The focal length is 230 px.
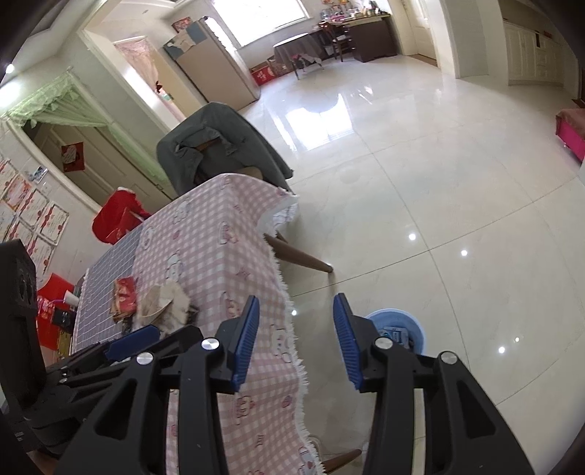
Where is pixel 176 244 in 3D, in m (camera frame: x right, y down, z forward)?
(-0.266, -0.001, 0.459)

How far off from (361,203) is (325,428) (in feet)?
3.74

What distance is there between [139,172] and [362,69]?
122.92 inches

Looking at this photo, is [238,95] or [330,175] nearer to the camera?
[330,175]

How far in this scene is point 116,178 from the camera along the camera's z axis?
1848 mm

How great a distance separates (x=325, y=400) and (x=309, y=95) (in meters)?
2.97

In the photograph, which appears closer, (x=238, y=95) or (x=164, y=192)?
(x=164, y=192)

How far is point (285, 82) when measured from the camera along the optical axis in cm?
315.9

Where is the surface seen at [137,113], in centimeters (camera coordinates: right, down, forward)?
(-156.5, -131.4, 153.1)

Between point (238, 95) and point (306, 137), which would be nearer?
point (306, 137)

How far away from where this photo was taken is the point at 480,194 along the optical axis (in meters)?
0.89

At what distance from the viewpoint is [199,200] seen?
0.51 meters

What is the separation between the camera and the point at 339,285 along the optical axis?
1.02 metres

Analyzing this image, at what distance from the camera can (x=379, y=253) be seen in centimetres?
101.6

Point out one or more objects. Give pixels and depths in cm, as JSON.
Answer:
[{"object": "table leg", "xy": [300, 254], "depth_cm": 82.4}]

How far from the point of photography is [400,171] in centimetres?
119.5

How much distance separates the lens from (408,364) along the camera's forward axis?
0.06 m

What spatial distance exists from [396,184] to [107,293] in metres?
1.45
